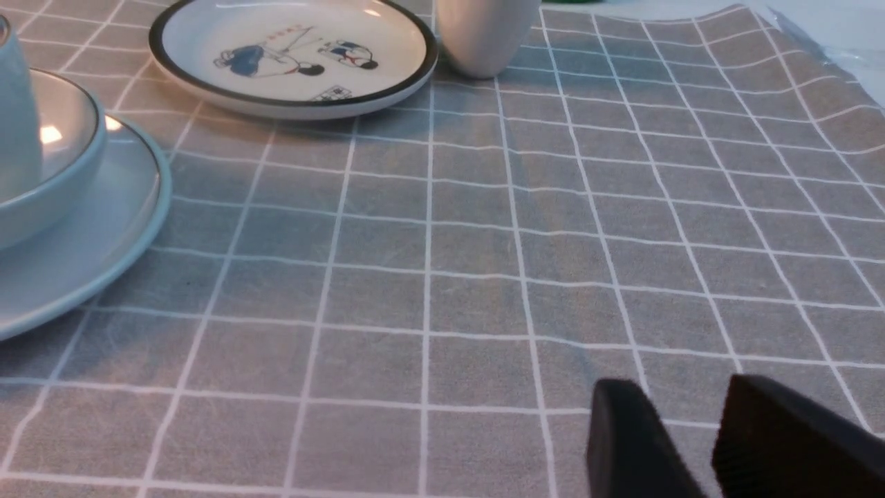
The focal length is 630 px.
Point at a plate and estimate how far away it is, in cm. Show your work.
Position in the image: (284, 59)
Edges: (155, 60), (437, 60)
Size in pixels = 437 - 155 = 282 px
Real size: about 17.7 cm
Depth = focal length * real size / size in pixels = 630 * 17.7 / 282 = 39.5 cm
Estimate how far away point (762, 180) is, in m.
0.41
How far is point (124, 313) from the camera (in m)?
0.27
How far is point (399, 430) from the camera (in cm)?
24.5
